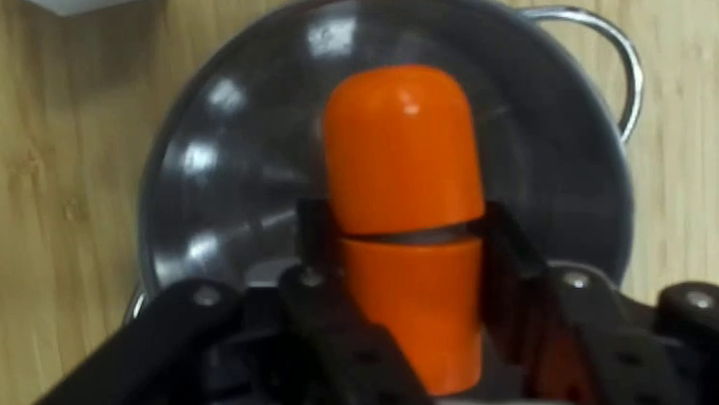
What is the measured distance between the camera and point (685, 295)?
13.0 centimetres

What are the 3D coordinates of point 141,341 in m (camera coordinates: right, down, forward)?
(-0.033, 0.021, 0.105)

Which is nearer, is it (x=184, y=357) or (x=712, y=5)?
(x=184, y=357)

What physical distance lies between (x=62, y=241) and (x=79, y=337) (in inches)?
1.27

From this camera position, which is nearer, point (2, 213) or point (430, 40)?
point (430, 40)

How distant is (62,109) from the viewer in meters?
0.207

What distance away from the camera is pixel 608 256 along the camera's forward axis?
191 mm

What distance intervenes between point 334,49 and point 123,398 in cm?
11.7

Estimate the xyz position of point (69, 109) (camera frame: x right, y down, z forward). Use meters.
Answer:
(-0.089, -0.028, 0.207)

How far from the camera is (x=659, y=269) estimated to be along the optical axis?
0.814 feet

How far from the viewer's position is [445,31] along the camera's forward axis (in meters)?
0.178

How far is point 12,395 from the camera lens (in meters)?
0.222

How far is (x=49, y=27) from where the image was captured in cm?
20.1

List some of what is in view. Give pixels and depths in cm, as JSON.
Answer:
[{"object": "half carrot", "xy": [404, 149], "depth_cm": 14.6}]

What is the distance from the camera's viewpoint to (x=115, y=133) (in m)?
0.211

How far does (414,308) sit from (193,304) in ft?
0.169

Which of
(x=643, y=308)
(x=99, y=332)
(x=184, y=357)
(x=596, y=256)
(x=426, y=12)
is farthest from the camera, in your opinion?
(x=99, y=332)

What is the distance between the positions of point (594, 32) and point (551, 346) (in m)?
0.131
